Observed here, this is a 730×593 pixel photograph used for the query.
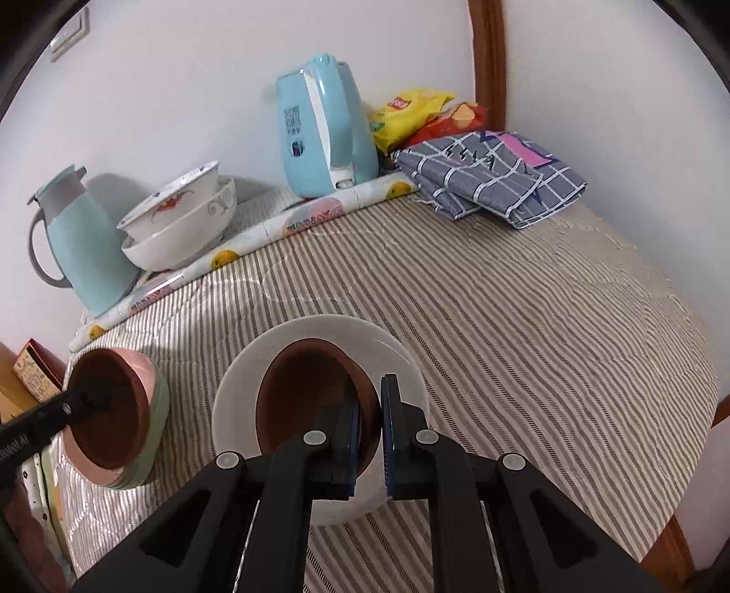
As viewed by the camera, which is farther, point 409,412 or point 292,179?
point 292,179

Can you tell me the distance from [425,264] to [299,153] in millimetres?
232

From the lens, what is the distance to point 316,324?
6.80 inches

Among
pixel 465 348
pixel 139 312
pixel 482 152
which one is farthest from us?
pixel 482 152

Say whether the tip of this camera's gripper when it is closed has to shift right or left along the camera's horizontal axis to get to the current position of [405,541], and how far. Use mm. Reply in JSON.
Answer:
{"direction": "right", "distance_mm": 20}

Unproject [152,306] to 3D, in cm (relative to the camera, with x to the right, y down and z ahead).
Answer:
(-29.3, -0.6, 29.3)

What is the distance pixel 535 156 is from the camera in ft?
1.144

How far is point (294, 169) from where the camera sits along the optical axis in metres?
0.358

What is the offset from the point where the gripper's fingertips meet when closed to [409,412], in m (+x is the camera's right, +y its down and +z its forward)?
(0.012, -0.002, -0.038)

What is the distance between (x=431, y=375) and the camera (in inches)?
7.96

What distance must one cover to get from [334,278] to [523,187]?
278 millimetres

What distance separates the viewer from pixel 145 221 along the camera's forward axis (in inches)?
9.58

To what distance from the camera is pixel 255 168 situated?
1.380 ft

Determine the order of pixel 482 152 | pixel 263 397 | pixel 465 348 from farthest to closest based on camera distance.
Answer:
1. pixel 482 152
2. pixel 465 348
3. pixel 263 397

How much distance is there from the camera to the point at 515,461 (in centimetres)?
6.4

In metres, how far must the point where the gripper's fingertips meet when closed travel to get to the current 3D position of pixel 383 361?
0.032

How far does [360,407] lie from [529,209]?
35.4cm

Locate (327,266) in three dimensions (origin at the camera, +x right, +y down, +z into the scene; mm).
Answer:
(-46, -47, 293)

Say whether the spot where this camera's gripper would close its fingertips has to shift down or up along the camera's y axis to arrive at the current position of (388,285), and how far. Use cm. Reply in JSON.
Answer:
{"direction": "up", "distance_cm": 6.1}

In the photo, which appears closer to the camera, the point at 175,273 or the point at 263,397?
the point at 263,397

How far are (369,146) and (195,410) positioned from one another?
385 millimetres

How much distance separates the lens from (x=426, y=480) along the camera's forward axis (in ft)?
0.214

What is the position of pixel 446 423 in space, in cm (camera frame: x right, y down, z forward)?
(5.2, 7.8, 17.7)

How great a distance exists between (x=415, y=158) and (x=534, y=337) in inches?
10.16

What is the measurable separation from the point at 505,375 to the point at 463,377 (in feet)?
0.111

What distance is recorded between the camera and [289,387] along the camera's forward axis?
12.8 centimetres

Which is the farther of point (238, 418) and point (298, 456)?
point (238, 418)
